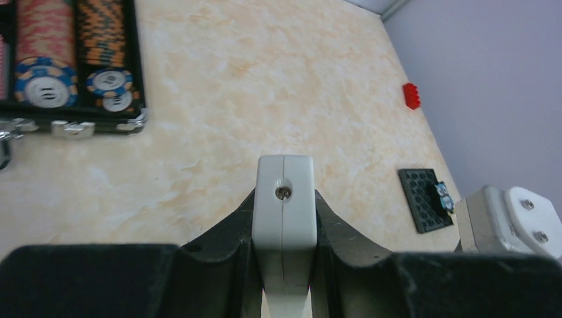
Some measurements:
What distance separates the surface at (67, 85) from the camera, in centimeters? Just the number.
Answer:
25.0
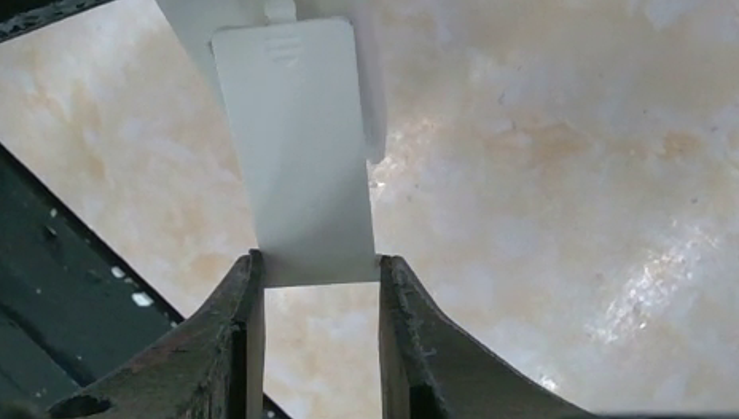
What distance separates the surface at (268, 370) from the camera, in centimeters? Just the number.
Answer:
33.4
